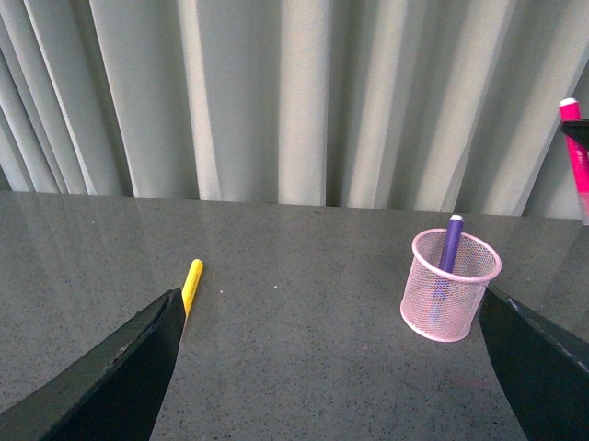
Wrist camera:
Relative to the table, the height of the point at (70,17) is 29 centimetres.
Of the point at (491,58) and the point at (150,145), the point at (491,58) is higher.
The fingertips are 24 centimetres off the table.
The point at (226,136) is 13 centimetres above the table.
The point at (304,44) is 27 centimetres above the table.
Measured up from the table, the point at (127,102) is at 18 centimetres.
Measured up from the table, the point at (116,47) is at 26 centimetres.
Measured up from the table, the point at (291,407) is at 0 centimetres.
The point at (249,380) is 0 centimetres above the table.
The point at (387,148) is 12 centimetres above the table.
